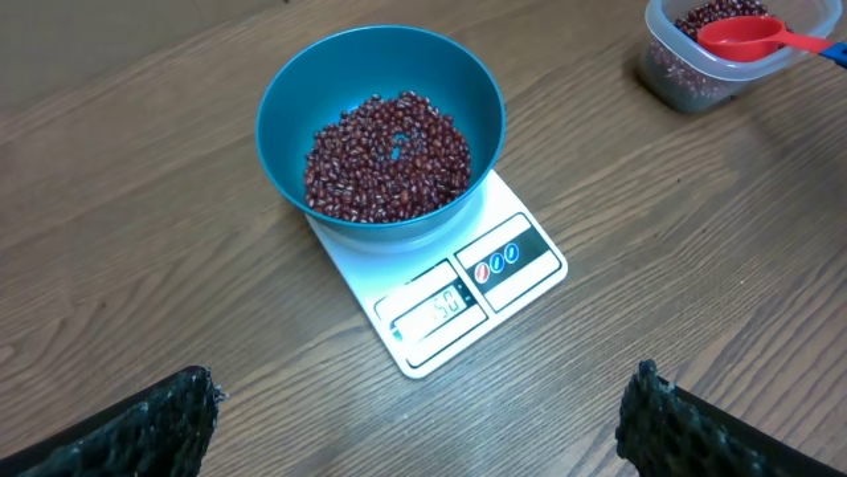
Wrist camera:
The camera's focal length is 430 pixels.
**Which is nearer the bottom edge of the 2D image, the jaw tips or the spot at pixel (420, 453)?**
the spot at pixel (420, 453)

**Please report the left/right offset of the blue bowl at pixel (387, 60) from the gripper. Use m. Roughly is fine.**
0.03 m to the left

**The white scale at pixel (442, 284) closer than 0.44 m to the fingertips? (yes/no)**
yes

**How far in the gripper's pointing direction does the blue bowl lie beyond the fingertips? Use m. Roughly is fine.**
0.30 m

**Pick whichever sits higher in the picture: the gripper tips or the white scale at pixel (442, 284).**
the white scale at pixel (442, 284)

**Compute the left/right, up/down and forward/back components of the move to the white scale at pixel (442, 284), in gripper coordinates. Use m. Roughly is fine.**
0.01 m to the right, 0.10 m down, 0.21 m forward

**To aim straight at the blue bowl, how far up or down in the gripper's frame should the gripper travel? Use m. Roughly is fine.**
0.05 m up

